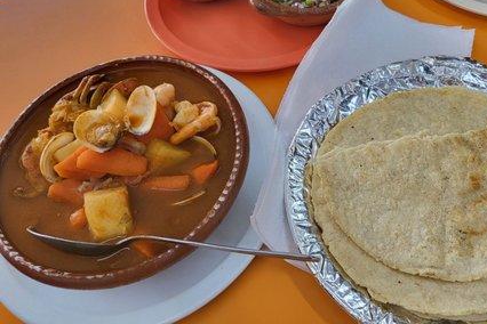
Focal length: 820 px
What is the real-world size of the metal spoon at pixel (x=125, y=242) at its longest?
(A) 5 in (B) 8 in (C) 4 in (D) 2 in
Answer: (B)
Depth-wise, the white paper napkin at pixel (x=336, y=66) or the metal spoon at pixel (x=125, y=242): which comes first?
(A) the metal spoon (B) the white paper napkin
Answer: (A)
